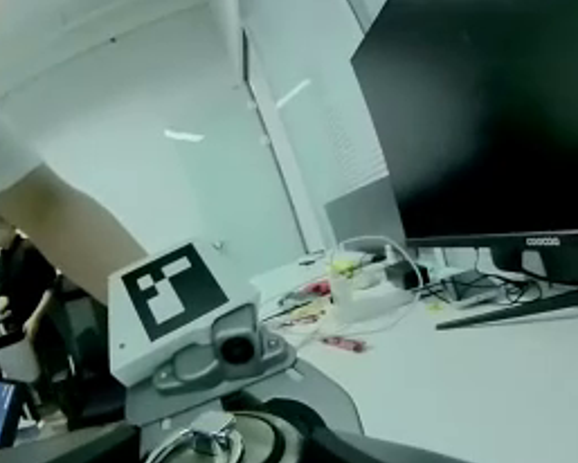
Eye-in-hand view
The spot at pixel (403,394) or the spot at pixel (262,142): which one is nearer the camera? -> The spot at pixel (403,394).
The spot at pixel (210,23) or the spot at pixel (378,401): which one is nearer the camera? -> The spot at pixel (378,401).
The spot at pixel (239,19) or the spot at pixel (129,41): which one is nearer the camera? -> The spot at pixel (239,19).
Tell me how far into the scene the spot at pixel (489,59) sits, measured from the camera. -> About 0.32 meters.
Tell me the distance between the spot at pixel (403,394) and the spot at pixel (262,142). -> About 2.82 meters.
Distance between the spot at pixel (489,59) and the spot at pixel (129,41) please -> About 3.43 meters.
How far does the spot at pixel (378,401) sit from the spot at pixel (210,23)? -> About 3.45 meters.
